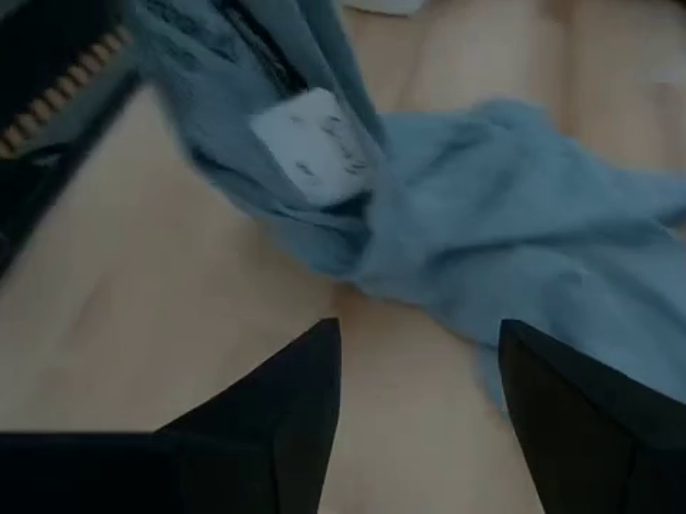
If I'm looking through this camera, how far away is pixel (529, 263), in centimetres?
25.4 cm
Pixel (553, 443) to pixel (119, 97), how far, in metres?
0.385 m
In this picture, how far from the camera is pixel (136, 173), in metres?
0.326 m
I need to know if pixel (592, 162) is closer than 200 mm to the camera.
No
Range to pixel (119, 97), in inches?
14.3 in
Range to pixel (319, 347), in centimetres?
8.8 cm
